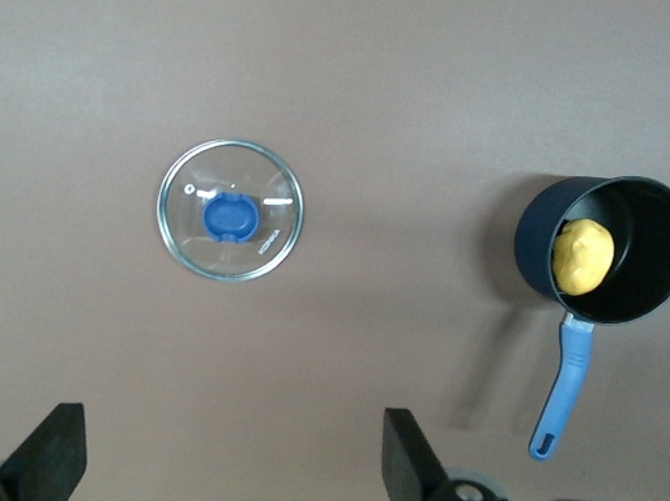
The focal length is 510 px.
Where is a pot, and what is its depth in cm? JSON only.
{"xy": [644, 286], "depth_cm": 59.6}
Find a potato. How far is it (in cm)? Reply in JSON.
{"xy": [583, 255], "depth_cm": 59.4}
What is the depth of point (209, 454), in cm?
67.1
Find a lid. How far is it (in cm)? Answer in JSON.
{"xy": [199, 242], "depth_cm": 61.3}
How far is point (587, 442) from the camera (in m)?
0.697
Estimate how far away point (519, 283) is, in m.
0.646
